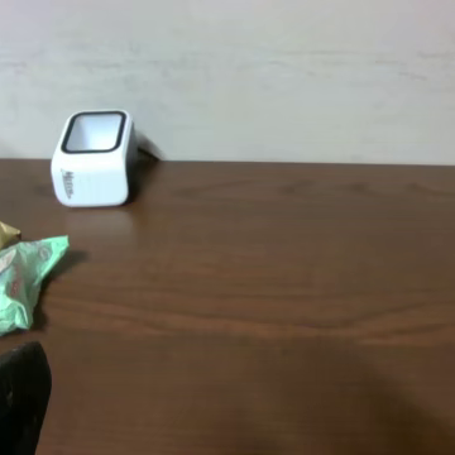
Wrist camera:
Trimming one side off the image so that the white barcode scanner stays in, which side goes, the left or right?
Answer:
Right.
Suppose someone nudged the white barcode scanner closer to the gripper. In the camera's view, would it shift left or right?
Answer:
Right.
